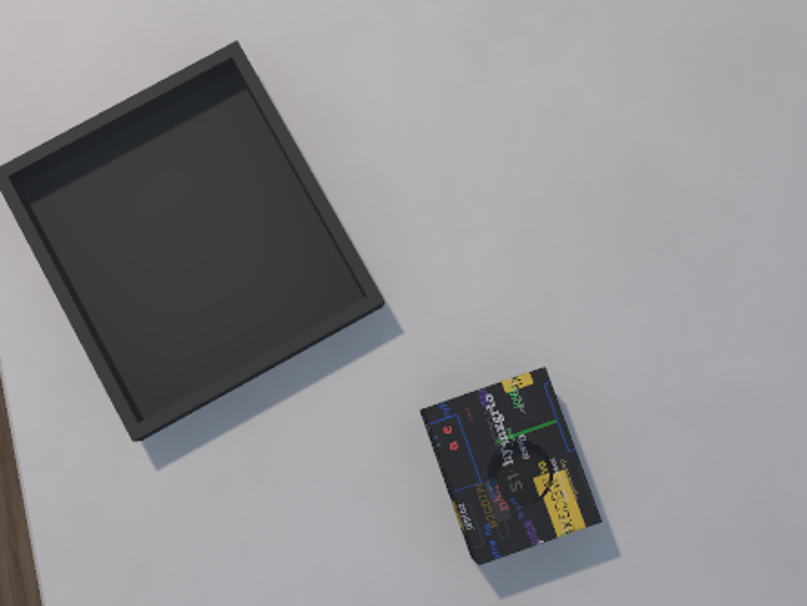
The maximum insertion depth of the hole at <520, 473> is 1 centimeter.
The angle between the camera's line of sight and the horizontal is 83°.
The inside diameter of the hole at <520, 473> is 3 centimeters.
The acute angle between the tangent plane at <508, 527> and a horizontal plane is 0°.
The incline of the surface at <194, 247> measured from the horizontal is 0°.
